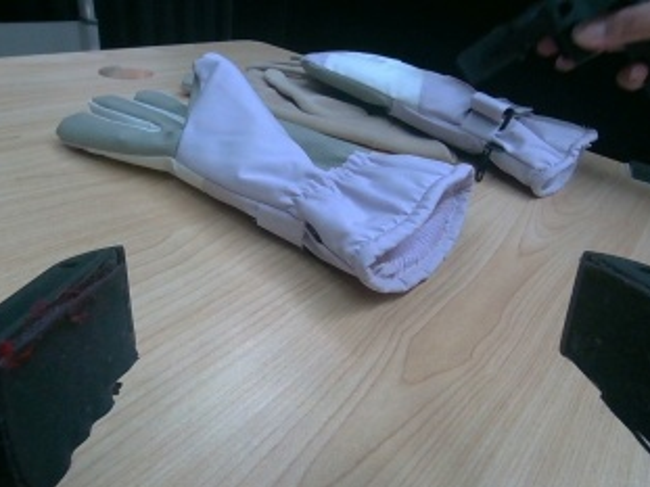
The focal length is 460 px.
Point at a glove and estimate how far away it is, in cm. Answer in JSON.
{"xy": [531, 143], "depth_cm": 32.4}
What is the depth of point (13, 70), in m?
0.403
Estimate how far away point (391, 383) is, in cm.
16.6
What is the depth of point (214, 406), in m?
0.149
